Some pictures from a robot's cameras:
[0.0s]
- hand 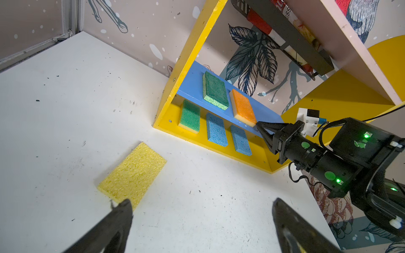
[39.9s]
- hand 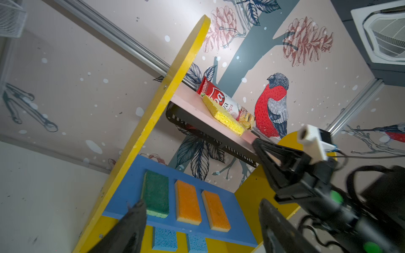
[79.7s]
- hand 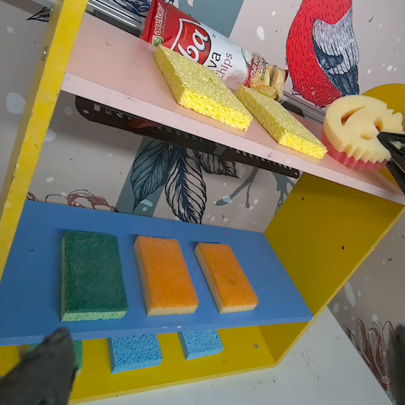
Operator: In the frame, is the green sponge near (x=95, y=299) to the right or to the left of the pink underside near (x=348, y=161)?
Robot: left
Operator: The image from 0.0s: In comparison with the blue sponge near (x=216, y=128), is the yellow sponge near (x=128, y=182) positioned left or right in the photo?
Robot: left
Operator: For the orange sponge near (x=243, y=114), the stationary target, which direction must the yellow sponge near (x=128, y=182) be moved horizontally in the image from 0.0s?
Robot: right
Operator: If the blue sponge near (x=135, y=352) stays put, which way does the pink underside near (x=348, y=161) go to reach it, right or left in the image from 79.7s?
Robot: left
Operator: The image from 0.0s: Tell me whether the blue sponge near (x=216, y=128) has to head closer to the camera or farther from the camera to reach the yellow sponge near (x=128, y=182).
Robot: closer
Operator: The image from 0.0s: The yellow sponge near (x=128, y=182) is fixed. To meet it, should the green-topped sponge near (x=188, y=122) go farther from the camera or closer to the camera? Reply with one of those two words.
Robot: closer
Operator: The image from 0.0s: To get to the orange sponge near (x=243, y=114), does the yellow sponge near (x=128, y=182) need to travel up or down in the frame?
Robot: up
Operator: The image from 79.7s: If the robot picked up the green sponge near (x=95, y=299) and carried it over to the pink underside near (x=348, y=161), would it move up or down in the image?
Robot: up
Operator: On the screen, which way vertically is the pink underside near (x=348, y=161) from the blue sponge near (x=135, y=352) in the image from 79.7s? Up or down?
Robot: up
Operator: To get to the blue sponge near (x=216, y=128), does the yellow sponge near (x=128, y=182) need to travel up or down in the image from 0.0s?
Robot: up
